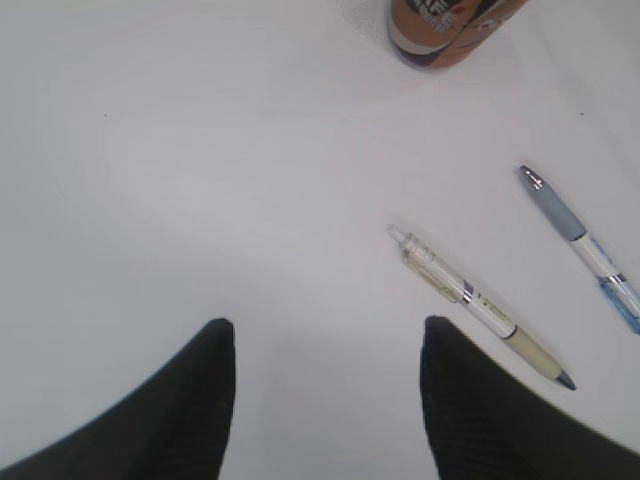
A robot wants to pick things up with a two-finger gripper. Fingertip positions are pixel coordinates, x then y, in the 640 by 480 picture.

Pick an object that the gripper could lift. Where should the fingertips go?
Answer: [[451, 350], [517, 276]]

